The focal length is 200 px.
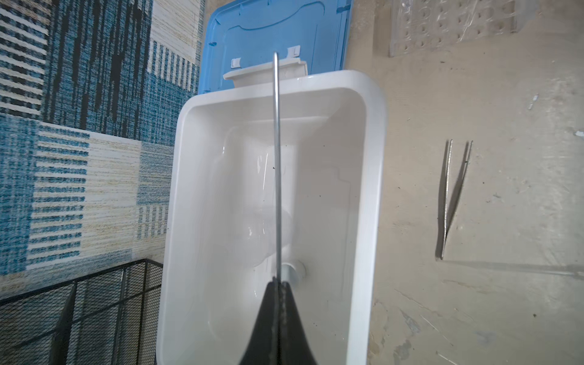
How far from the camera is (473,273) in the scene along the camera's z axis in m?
0.241

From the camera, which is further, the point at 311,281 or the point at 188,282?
the point at 311,281

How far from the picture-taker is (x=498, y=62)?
9.47 inches

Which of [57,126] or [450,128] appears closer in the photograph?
[450,128]

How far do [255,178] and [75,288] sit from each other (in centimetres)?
33.4

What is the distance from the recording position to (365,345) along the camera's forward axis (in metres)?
0.141

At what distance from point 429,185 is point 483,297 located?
0.130 metres

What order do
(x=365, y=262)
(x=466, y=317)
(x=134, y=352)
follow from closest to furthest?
(x=365, y=262) < (x=466, y=317) < (x=134, y=352)

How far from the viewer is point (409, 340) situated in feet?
0.881

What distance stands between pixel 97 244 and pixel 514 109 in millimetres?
659

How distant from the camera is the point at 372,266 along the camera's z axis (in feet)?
0.463

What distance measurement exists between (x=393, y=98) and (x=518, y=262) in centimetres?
22.7

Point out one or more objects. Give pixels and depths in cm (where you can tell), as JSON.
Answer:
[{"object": "open white bin", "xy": [377, 176], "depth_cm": 14.4}, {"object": "clear flask", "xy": [265, 230]}, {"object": "clear rack", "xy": [452, 28]}, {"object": "thin metal rod", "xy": [277, 164]}]

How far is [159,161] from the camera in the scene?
0.473 metres

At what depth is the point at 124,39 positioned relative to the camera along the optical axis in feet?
1.330

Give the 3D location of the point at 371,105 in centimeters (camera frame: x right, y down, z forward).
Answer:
(6.6, -4.8, 14.8)

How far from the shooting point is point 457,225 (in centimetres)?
25.1

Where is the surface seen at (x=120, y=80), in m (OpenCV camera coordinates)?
(-0.315, -0.177, 0.404)
